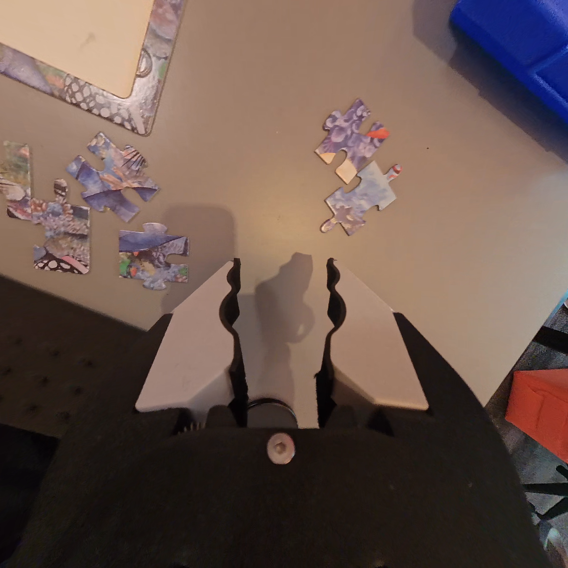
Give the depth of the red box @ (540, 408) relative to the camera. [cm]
About 109 cm.

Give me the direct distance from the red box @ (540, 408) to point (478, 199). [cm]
Roughly 150 cm.

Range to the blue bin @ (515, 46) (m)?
Maybe 0.14 m.

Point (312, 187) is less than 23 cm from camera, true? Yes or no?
yes

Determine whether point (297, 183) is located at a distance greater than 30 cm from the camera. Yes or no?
no

